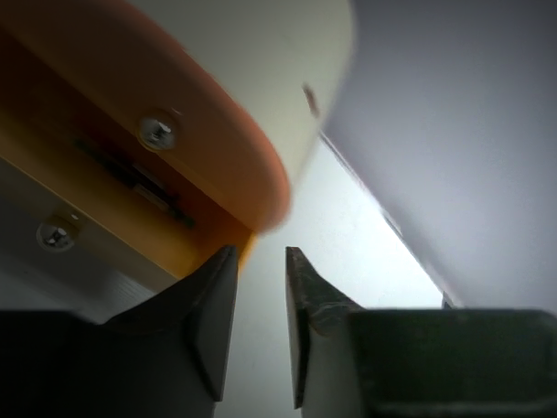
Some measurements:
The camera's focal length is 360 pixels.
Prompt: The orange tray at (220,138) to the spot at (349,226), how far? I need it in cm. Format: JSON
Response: {"estimate_cm": 46.3}

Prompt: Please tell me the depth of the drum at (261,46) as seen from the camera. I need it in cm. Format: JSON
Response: {"estimate_cm": 19.4}

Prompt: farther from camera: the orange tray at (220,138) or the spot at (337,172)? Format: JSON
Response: {"estimate": "spot at (337,172)"}

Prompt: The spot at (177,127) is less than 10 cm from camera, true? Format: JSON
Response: {"estimate": false}

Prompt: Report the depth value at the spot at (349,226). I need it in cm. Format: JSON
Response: {"estimate_cm": 62.6}

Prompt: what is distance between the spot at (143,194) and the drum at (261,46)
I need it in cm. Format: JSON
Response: {"estimate_cm": 16.0}

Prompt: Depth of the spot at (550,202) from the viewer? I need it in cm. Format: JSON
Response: {"estimate_cm": 54.5}

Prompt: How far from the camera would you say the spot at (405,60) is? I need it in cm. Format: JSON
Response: {"estimate_cm": 48.3}

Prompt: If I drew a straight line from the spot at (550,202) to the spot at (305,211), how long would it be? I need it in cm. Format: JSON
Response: {"estimate_cm": 37.1}

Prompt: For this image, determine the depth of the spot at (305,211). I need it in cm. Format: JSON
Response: {"estimate_cm": 56.0}

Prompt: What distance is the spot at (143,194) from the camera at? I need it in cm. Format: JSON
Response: {"estimate_cm": 29.1}

